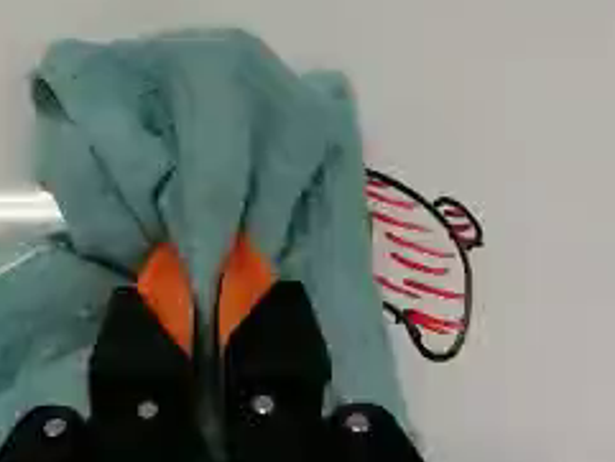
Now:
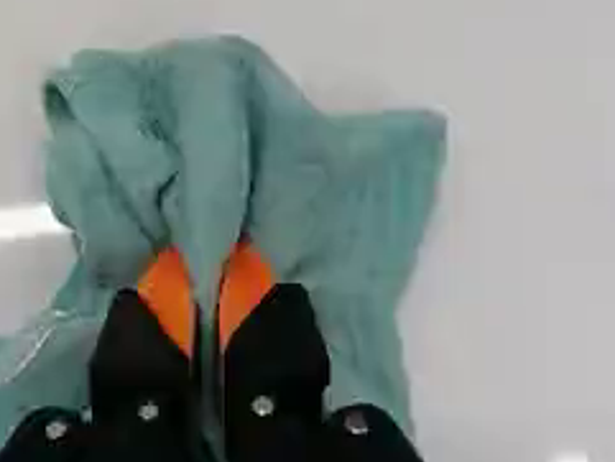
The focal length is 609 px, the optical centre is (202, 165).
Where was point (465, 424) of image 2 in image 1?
[588, 395]
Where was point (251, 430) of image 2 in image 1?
on the gripper
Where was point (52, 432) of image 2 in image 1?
on the gripper
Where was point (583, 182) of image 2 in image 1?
out of view
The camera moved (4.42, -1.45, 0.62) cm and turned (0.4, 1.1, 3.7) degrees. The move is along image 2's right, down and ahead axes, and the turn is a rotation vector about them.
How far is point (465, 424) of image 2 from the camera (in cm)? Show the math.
In image 1: (588, 395)
Lens distortion: small
Without the rotation = (588, 395) rotated by (-0.4, -1.1, -3.7) degrees = (587, 372)
Shift in x = 587 - 465 = 122 px
Pixels from centre = 587 - 202 = 385 px
Depth = (focal length * move right - pixels from centre * move ahead) / shift = (609 * 4.42 - 385 * 0.62) / 122 = (2691.78 - 238.7) / 122 = 2453.08 / 122 = 20.1 cm
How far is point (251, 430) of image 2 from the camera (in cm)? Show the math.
In image 1: it moves with the camera, so can't triangulate
Estimated depth: about 12.3 cm
